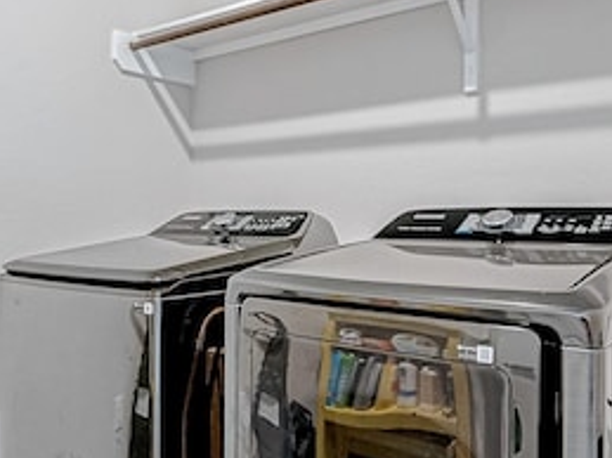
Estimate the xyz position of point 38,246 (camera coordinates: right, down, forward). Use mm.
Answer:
(-832, 52, 2097)

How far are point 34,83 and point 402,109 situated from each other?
114 cm

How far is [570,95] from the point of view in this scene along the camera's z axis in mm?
1706

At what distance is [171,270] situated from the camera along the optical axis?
1510mm

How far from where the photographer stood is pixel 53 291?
1.64 metres

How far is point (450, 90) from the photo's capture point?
75.3 inches

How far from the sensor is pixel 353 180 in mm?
2107

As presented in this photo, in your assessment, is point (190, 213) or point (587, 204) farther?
point (190, 213)

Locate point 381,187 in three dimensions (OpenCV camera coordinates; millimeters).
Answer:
(230, -129, 2046)

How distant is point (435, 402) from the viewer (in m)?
1.05

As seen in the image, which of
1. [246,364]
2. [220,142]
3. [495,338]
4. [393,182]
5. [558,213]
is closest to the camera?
[495,338]

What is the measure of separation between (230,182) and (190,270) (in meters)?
0.96

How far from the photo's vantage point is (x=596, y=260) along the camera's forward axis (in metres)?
1.21

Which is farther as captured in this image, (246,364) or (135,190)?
(135,190)

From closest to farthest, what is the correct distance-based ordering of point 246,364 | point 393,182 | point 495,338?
point 495,338 → point 246,364 → point 393,182

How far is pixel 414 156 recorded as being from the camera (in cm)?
198

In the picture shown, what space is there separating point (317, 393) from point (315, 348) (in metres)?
0.08

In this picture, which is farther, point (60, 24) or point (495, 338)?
point (60, 24)

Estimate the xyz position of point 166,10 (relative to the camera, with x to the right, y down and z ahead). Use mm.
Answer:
(-522, -821, 2500)

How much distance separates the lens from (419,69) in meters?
1.97

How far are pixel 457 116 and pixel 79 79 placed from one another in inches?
48.3

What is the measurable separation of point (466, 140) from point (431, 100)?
0.55 ft

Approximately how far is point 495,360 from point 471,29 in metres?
1.14
